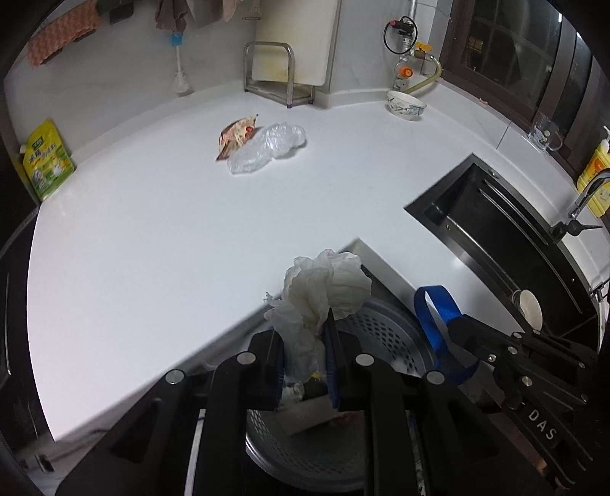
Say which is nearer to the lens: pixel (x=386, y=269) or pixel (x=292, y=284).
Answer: The nearer one is pixel (x=292, y=284).
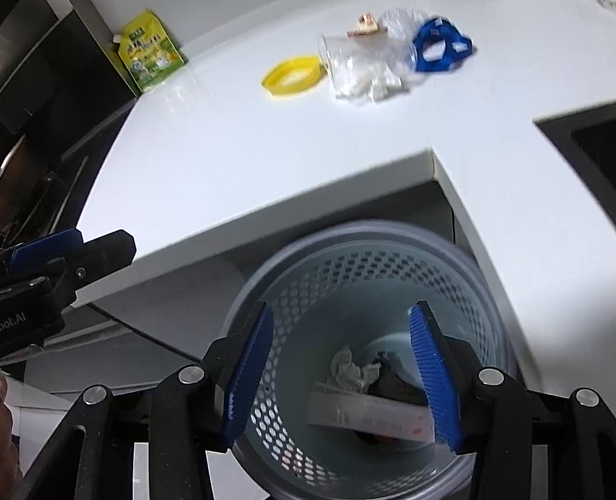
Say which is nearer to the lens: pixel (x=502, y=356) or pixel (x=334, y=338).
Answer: The nearer one is pixel (x=502, y=356).
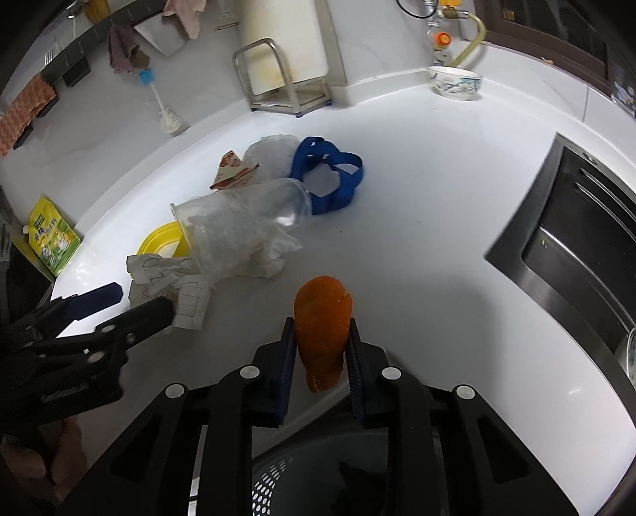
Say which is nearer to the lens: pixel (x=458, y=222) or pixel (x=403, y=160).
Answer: The nearer one is pixel (x=458, y=222).
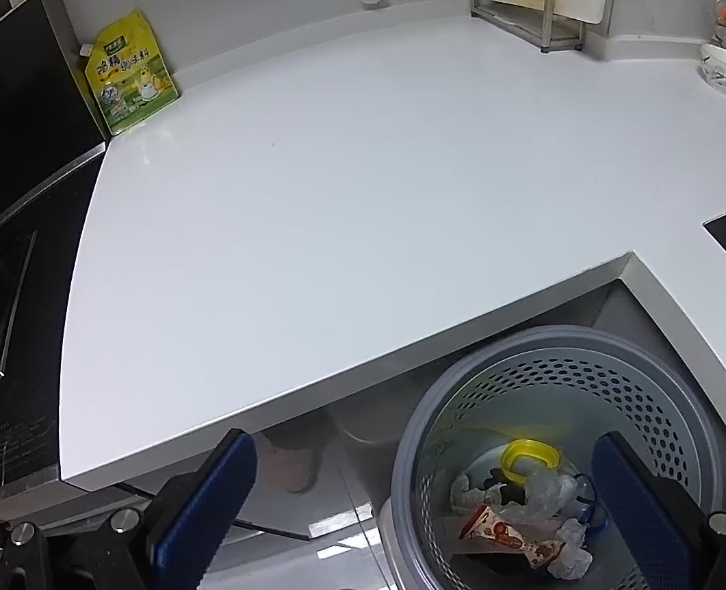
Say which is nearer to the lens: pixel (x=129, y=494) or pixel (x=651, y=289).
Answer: The nearer one is pixel (x=651, y=289).
